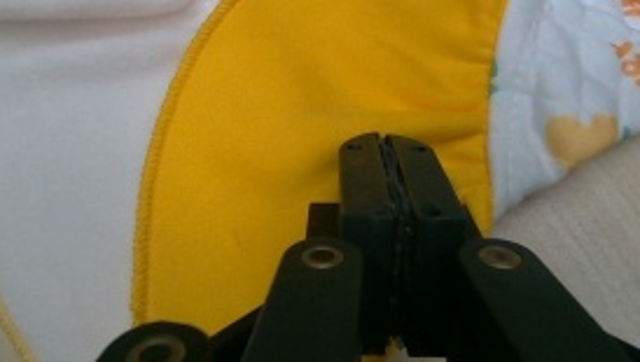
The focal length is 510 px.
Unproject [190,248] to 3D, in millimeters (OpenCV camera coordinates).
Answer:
(-23, 12, 94)

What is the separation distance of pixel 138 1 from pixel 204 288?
86 mm

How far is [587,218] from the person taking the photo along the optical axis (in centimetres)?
11.4

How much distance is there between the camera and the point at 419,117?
0.327 feet

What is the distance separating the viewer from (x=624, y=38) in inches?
4.74

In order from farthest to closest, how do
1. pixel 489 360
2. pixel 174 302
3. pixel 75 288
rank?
pixel 75 288 → pixel 174 302 → pixel 489 360

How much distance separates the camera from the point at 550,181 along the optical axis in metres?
0.114

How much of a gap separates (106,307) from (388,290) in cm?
6.8

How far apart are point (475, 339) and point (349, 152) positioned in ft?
0.129

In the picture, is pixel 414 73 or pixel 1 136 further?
pixel 1 136

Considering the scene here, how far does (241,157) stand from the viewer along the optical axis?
9.7 centimetres

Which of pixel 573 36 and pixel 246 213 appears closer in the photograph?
pixel 246 213

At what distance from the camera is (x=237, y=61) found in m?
0.107

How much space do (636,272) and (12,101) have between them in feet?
0.506

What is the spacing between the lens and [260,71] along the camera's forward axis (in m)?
0.105

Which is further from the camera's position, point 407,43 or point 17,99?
point 17,99

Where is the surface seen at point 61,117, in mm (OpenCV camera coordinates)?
(-65, -16, 128)

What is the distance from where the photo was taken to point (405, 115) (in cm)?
10.0

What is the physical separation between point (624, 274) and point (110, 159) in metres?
0.121

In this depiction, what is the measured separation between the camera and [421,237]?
0.073m

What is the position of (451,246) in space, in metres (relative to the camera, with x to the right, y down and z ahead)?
(0.019, 0.009, 0.073)

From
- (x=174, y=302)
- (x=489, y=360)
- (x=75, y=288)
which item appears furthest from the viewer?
(x=75, y=288)

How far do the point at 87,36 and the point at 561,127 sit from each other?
0.122 meters
